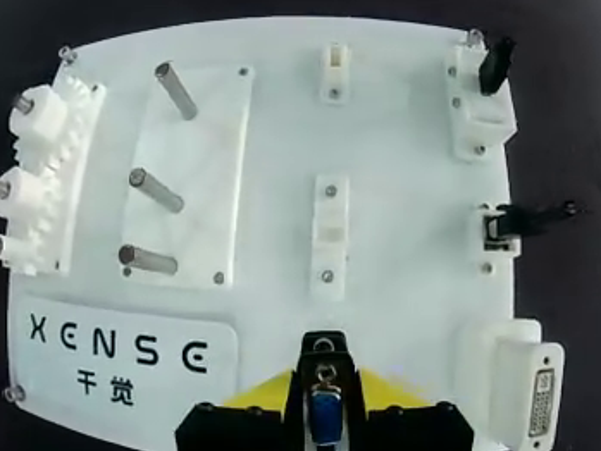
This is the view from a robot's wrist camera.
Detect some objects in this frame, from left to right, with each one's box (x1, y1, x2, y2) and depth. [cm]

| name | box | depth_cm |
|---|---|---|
| white plastic block | [110, 64, 255, 293] | 16.9 |
| metal peg | [119, 244, 179, 275] | 11.9 |
| metal peg | [129, 167, 184, 213] | 12.2 |
| metal peg | [155, 62, 198, 120] | 13.1 |
| white plastic block | [310, 176, 350, 301] | 17.3 |
| white plastic block | [320, 43, 350, 105] | 17.7 |
| white plastic block | [446, 45, 517, 162] | 16.4 |

